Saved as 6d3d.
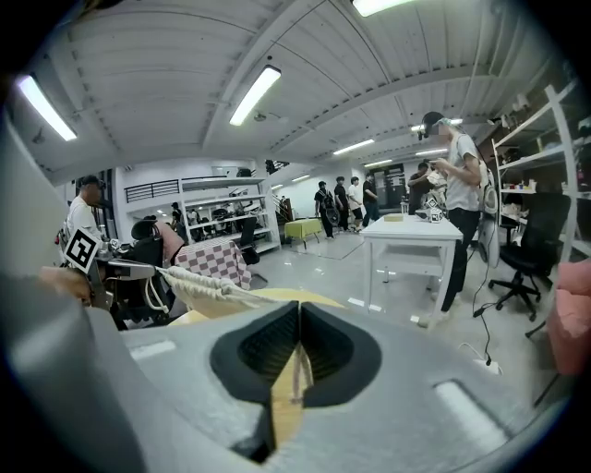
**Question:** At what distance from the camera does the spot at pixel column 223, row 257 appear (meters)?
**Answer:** About 1.38 metres.

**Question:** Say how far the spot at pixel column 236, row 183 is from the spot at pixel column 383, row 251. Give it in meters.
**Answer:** Somewhere around 3.29 metres.

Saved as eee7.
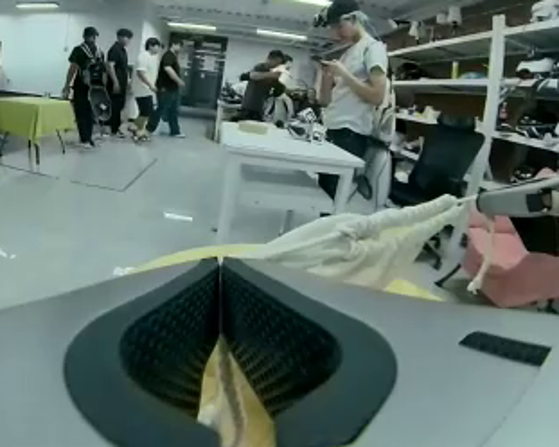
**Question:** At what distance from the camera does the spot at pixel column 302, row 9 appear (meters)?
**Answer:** It's about 4.13 metres away.

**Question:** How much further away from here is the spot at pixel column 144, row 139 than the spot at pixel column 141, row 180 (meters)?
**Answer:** Estimated 1.36 metres.

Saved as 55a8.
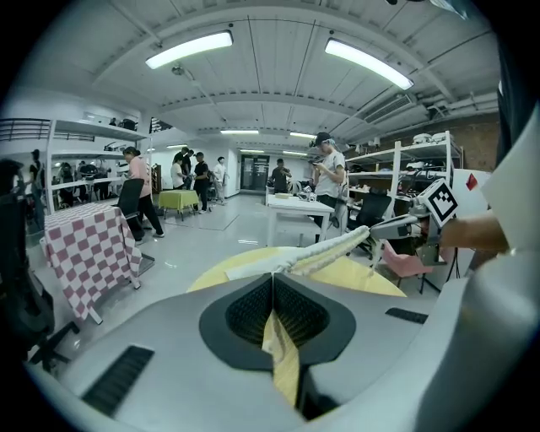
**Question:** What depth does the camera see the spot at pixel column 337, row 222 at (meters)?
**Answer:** Estimated at 1.67 metres.

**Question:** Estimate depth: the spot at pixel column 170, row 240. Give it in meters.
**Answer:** Close to 1.76 metres.

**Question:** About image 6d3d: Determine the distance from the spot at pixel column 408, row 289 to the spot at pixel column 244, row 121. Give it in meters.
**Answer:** It's about 3.86 metres.

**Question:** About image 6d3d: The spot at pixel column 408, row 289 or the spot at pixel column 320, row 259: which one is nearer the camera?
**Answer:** I'd say the spot at pixel column 408, row 289.

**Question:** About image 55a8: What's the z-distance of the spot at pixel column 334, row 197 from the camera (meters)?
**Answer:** Looks like 1.46 metres.

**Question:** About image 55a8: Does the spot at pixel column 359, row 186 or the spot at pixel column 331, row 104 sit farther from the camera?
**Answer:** Farther: the spot at pixel column 359, row 186

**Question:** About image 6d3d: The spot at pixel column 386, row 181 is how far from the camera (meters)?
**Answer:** I'd say 4.84 metres.

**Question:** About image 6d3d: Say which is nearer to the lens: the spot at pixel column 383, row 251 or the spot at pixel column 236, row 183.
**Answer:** Going with the spot at pixel column 383, row 251.

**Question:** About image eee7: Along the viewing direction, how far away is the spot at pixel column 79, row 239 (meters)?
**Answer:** Depth: 1.47 metres.

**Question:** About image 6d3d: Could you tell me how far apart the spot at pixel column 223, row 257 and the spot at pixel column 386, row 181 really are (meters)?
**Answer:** I get 5.96 metres.

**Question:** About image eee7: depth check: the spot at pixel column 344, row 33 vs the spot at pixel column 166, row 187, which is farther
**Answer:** The spot at pixel column 166, row 187 sits farther back.

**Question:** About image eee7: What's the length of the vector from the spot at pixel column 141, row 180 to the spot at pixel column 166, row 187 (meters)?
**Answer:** Around 0.30 metres, point to point.

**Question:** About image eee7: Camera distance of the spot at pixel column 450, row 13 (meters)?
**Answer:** Estimated at 2.27 metres.

